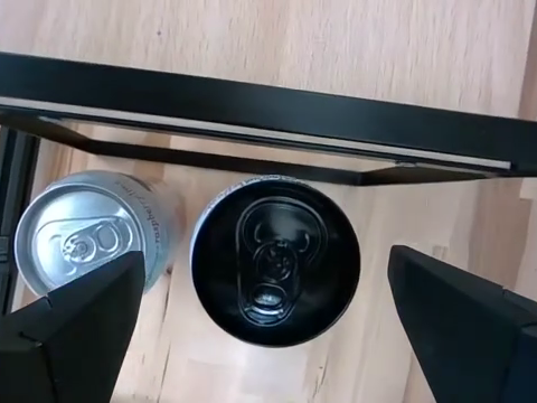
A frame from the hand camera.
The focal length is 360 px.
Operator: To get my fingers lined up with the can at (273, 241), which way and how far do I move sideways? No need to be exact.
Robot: Right by 4 mm.
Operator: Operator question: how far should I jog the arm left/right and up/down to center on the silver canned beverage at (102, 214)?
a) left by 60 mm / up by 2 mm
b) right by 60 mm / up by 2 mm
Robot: a) left by 60 mm / up by 2 mm
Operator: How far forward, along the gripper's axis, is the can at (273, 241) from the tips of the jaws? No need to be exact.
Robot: 7 mm.
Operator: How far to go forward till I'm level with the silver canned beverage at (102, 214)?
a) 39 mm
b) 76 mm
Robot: a) 39 mm
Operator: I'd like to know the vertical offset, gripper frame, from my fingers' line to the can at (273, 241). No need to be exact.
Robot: Up by 5 mm.
